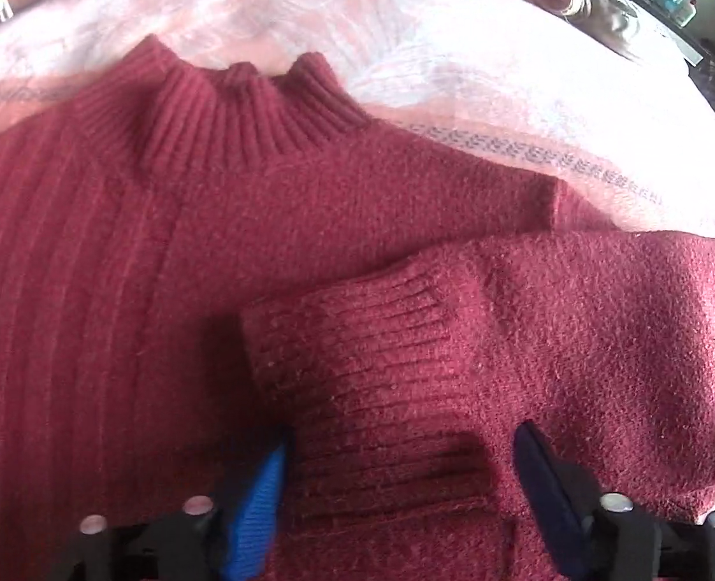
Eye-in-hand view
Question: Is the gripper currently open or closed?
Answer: The gripper is open.

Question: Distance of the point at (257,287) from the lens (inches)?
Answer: About 4.9 inches.

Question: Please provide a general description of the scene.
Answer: A dark red knit sweater with a ribbed high collar lies on a pale pink and white patterned cloth, with one sleeve folded across its front. Two dark gripper fingers, one with a blue inner surface, extend into view from the bottom edge. A few partly visible objects appear at the upper right.

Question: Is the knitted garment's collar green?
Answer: No, the collar is dark red.

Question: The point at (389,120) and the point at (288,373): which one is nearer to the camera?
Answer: The point at (288,373), by the look of it.

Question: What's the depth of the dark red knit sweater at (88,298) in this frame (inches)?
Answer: Approximately 4.4 inches.

